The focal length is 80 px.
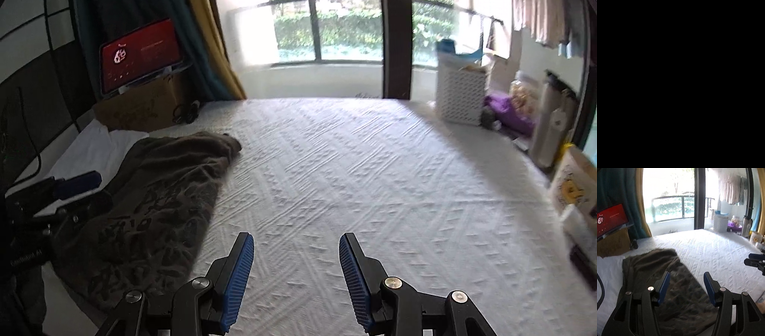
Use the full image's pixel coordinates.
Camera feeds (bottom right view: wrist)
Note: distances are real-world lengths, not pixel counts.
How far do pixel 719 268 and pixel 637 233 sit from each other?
0.510 metres

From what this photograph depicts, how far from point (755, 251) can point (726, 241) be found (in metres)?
0.203

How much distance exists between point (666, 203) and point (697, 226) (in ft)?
1.068

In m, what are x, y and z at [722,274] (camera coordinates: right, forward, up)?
(0.137, 0.233, -0.076)

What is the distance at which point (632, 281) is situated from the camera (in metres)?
0.193

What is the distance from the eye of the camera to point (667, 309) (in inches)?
5.51

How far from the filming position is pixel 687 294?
0.582ft

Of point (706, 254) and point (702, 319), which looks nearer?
point (702, 319)

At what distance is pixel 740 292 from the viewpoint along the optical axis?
165mm

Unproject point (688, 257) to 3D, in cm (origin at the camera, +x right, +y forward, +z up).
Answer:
(3.2, 32.9, -2.1)

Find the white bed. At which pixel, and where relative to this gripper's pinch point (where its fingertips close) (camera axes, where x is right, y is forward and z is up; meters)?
(719, 256), offset (0.160, 0.189, 0.020)

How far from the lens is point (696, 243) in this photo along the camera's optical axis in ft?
1.368

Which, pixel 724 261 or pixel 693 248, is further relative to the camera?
pixel 693 248

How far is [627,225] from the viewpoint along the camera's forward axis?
351 millimetres

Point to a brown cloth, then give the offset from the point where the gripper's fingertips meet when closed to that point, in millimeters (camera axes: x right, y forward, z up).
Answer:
(681, 288), offset (-10, 57, -55)

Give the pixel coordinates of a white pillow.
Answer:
[603,274]

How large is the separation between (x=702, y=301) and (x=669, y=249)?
0.805ft

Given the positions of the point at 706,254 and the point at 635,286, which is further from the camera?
the point at 706,254

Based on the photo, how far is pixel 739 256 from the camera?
301 millimetres

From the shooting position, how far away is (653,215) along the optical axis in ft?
1.692
